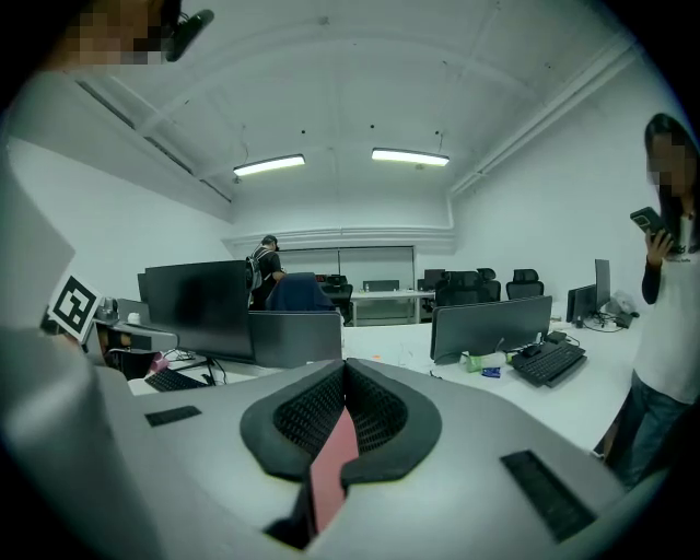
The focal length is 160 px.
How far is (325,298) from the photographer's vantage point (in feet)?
4.19

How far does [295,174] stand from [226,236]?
2207 mm

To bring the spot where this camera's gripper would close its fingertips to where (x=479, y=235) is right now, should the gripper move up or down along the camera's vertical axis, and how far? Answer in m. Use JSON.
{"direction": "up", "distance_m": 0.830}

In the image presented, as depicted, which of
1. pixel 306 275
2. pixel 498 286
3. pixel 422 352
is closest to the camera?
pixel 422 352

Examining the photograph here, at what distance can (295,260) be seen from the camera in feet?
12.59

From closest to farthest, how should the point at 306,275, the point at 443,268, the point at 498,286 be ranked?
the point at 306,275
the point at 498,286
the point at 443,268

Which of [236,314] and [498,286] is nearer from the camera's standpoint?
[236,314]

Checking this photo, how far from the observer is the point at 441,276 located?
2.85 m

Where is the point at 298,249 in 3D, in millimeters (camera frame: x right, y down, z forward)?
(-1174, -635, 3826)

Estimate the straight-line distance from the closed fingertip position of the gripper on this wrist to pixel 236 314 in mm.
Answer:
530

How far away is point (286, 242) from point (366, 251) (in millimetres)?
1864

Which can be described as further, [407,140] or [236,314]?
[407,140]

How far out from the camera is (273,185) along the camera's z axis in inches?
134.31

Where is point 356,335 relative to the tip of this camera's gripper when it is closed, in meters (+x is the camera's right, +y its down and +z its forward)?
(0.066, 0.336, 0.943)

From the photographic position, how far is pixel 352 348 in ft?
2.74

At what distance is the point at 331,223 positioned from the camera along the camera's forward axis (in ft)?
11.54

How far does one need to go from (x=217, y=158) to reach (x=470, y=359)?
4.22m

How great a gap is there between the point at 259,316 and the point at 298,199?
3538mm

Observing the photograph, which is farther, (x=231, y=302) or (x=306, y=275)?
(x=306, y=275)

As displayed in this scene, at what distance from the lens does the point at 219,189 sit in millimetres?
3030

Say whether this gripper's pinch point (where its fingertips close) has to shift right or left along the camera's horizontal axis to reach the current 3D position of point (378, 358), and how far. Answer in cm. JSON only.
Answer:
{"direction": "right", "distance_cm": 15.6}

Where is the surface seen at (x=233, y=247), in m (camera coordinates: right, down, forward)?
(-2.864, -0.724, 3.652)

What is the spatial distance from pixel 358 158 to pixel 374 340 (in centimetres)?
311.1

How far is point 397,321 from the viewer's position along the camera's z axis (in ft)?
11.66

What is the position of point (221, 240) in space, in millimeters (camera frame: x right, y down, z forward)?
(-2876, -833, 3199)

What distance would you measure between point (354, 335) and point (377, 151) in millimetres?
2289

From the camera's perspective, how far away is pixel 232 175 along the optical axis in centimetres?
279.2
